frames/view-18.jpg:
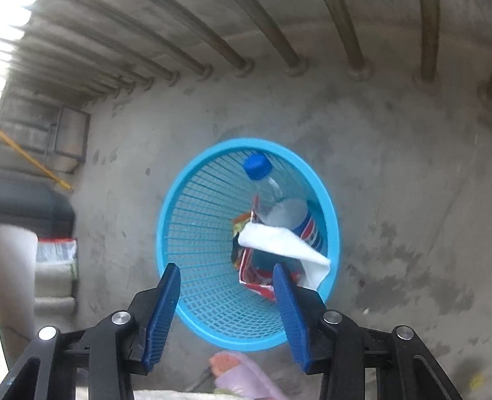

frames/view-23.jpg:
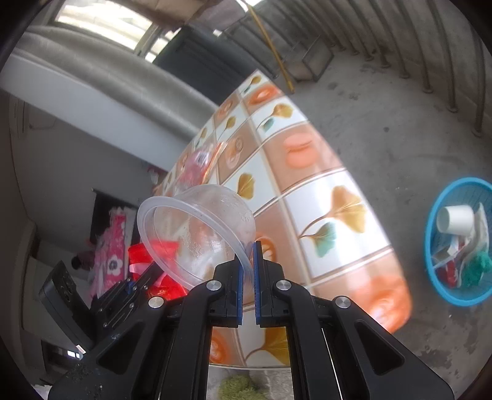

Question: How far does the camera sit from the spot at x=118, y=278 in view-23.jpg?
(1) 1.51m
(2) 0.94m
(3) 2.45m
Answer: (1)

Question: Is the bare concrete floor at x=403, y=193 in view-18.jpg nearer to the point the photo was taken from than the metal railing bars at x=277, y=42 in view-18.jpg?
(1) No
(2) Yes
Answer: (2)

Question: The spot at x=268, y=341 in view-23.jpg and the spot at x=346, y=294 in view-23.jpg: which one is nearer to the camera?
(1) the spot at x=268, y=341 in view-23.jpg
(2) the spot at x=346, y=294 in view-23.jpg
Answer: (2)

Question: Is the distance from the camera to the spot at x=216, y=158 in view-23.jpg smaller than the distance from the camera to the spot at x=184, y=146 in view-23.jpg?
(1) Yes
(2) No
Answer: (1)

